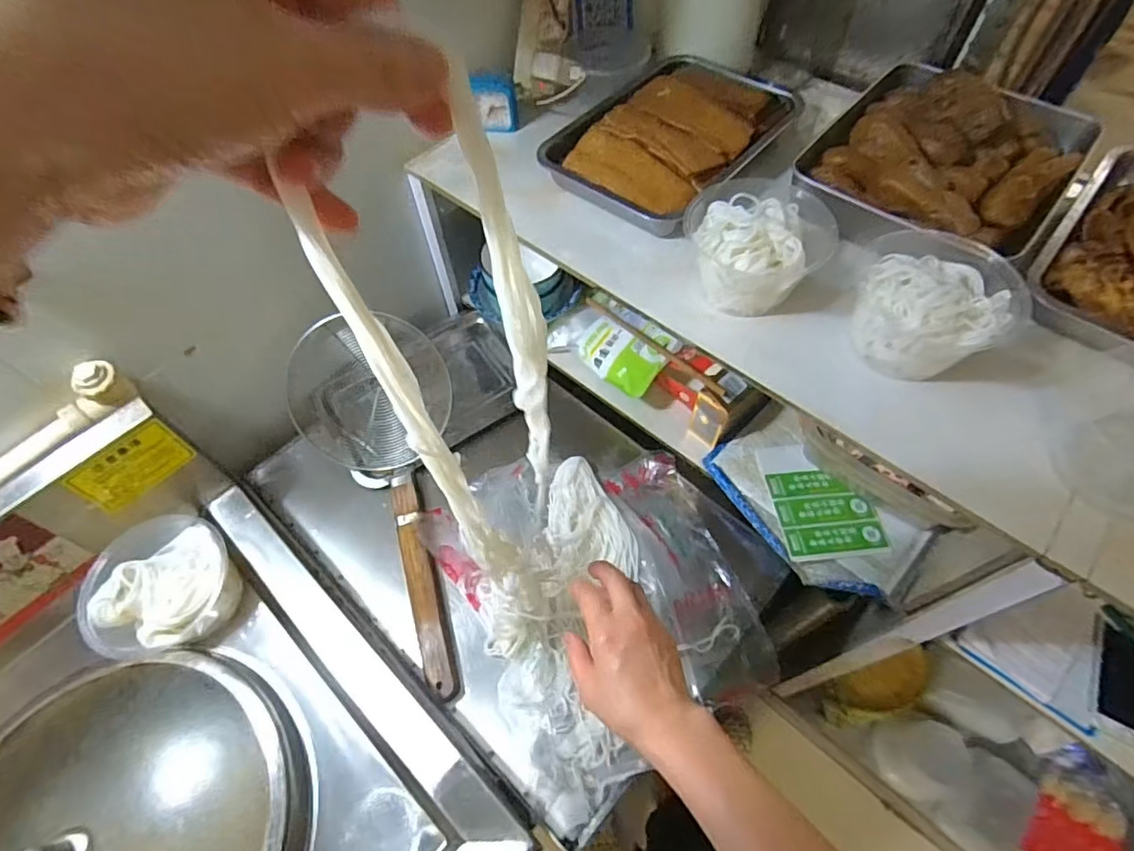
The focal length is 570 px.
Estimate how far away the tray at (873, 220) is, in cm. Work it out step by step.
Opposite edges: (826, 128), (1064, 210)
Real size ≈ 28.0 cm
Apparent size = sqrt((1064 - 826)^2 + (210 - 128)^2) = 252 px
Distance from the camera = focal length * real size / apparent size = 570 * 28.0 / 252 = 63.3 cm
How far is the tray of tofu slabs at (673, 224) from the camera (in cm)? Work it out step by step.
Opposite edges: (538, 160), (799, 100)
Real size ≈ 33.4 cm
Apparent size = sqrt((799 - 538)^2 + (160 - 100)^2) = 268 px
Distance from the camera = focal length * real size / apparent size = 570 * 33.4 / 268 = 71.0 cm
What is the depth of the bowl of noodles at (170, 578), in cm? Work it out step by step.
Opposite edges: (79, 587), (244, 587)
Real size ≈ 17.6 cm
Apparent size = 244 - 79 = 165 px
Distance from the camera = focal length * real size / apparent size = 570 * 17.6 / 165 = 60.8 cm
